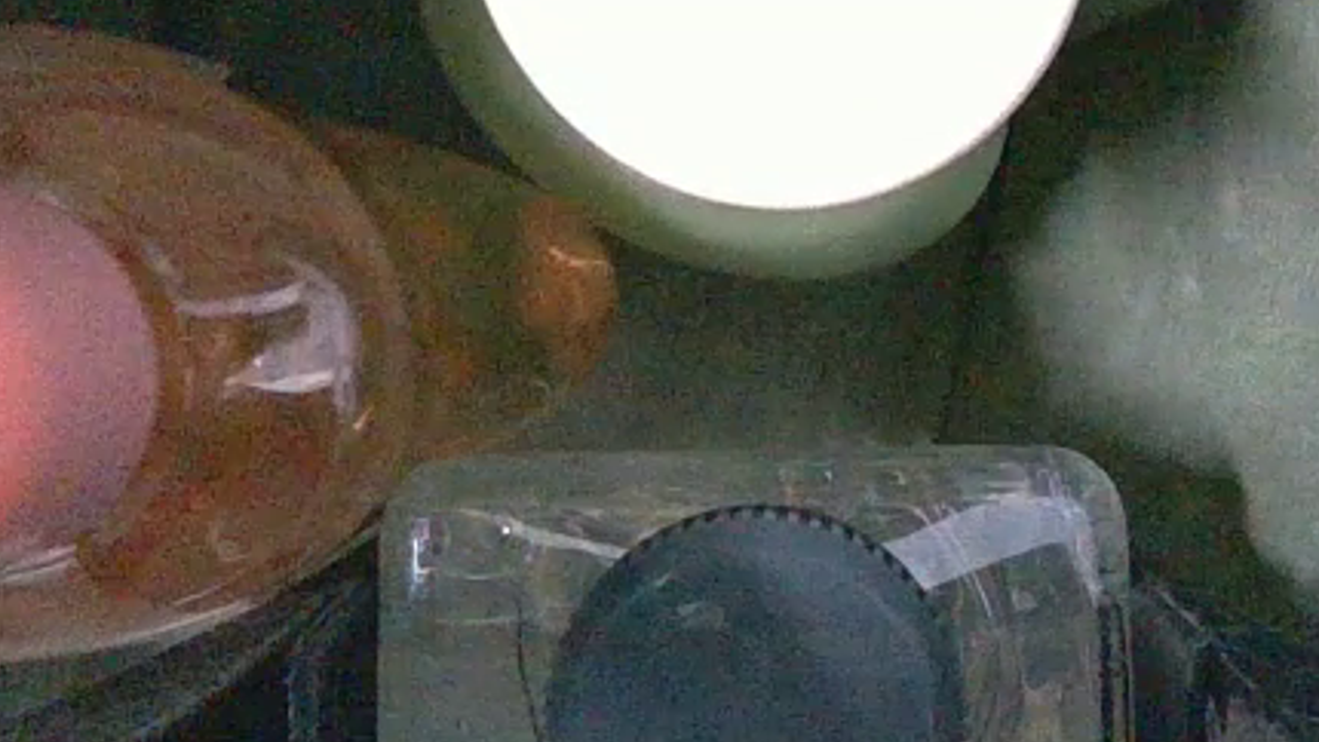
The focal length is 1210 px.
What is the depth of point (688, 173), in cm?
9.1
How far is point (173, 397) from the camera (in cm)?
8.7
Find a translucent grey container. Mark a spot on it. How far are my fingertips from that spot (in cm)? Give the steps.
Where the fingertips would meet: at (801, 538), depth ≈ 14.9 cm
Translucent grey container: at (725, 688), depth ≈ 9.1 cm
Ahead = object depth − fingertip depth = 9.1 − 14.9 = -5.8 cm
Right of the fingertips ≈ -0.5 cm
Down from the fingertips ≈ 0.5 cm
Straight-line distance = √(ahead² + right² + down²) = √((-5.8)² + (-0.5)² + 0.5²) = 5.8 cm
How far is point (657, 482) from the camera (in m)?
0.117
